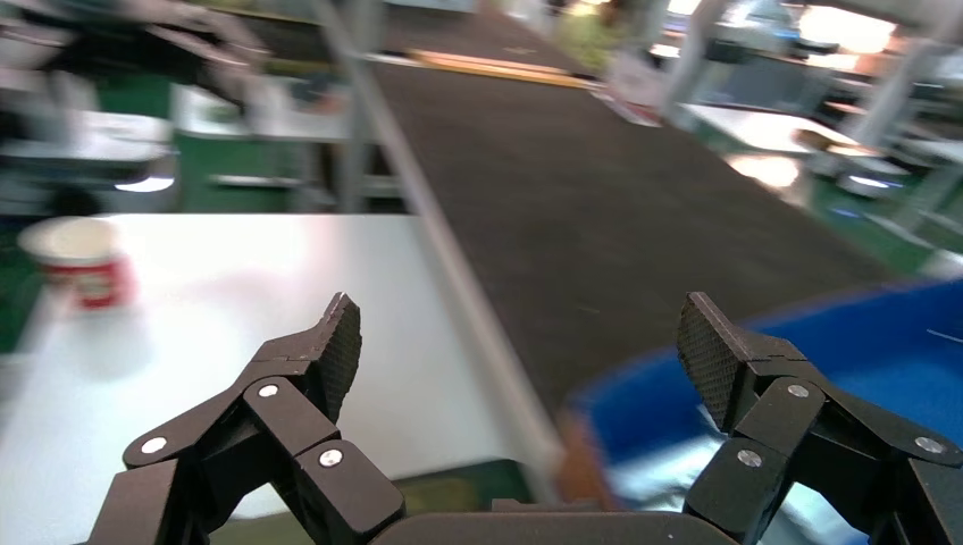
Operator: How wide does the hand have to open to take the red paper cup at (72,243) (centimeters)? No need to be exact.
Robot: It measures about 9 centimeters.
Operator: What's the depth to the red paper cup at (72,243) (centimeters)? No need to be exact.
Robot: About 60 centimeters from the camera.
